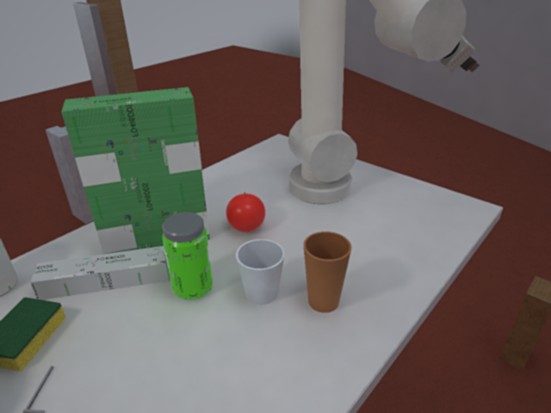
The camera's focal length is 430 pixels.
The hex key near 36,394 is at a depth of 52cm.
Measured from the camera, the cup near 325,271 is 57cm away.
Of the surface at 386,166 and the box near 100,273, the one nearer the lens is the box near 100,273.
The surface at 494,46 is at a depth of 339cm.
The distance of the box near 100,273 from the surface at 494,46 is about 367cm.
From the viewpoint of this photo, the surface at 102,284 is 66cm away.
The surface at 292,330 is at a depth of 60cm.
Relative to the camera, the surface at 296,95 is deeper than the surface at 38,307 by 376cm.
